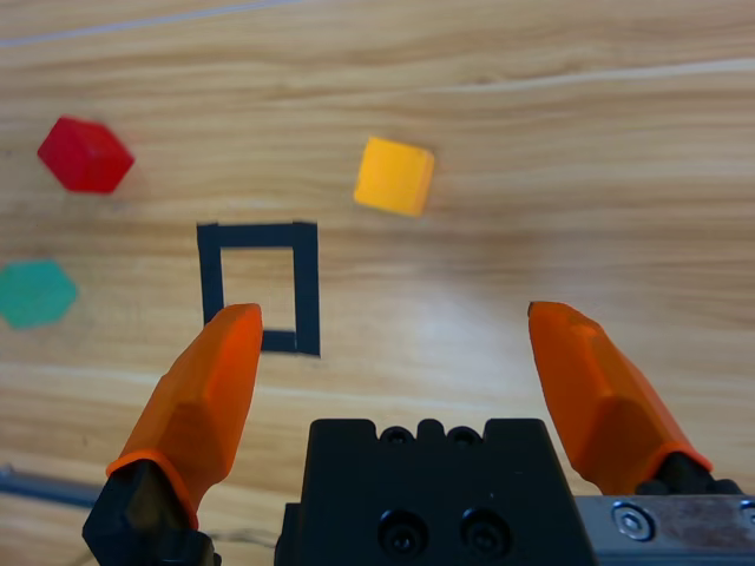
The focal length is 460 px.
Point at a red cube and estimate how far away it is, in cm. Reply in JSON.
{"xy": [84, 155], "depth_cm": 33.4}
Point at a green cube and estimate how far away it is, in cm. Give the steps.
Position in the image: (35, 293)
Endpoints: (38, 261), (38, 326)
Span in the image = 326 - 261 = 65 px
True span ≈ 5.6 cm
Distance = focal length * true span / span in the image = 460 * 5.6 / 65 = 39.6 cm
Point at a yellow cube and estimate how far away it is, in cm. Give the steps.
Position in the image: (394, 176)
Endpoints: (387, 210), (402, 144)
Span in the image = sqrt((402 - 387)^2 + (210 - 144)^2) = 68 px
True span ≈ 4.0 cm
Distance = focal length * true span / span in the image = 460 * 4.0 / 68 = 27.1 cm
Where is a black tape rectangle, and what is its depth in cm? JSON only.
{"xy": [304, 283], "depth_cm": 34.8}
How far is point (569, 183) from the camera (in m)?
0.291
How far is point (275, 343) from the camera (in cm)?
36.2
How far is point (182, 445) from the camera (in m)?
0.095
